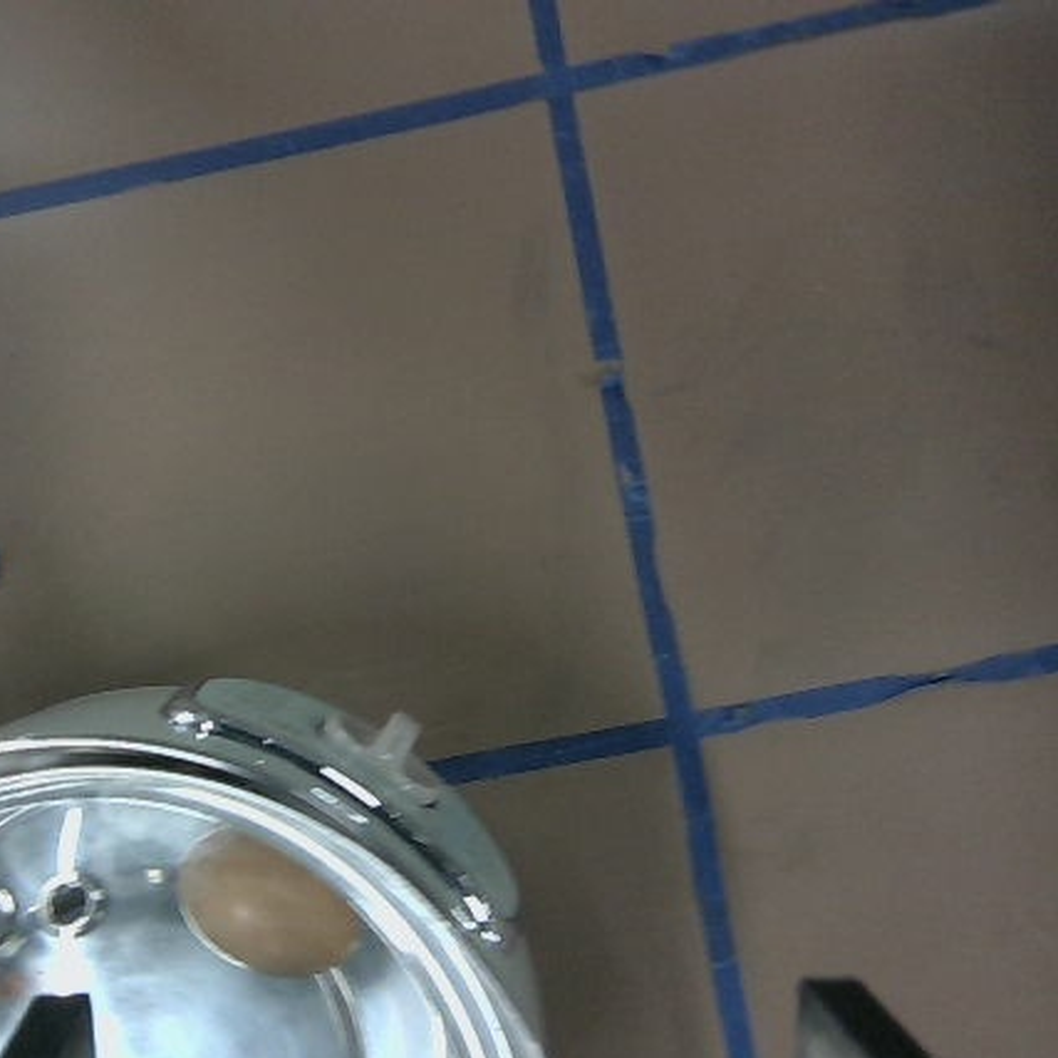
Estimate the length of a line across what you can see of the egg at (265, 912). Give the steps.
Actual size: about 5.6 cm
Edges: (187, 860), (342, 963)
Size in pixels = sqrt((342 - 187)^2 + (963 - 860)^2) = 186 px
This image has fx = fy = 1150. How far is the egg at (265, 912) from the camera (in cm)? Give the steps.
Distance from the camera = focal length * actual size / size in pixels = 1150 * 5.6 / 186 = 34.6 cm
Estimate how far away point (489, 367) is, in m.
0.41
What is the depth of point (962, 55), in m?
0.40
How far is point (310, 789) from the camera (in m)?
0.29
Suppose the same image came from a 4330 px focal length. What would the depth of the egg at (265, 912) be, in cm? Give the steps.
Distance from the camera = focal length * actual size / size in pixels = 4330 * 5.6 / 186 = 130.4 cm
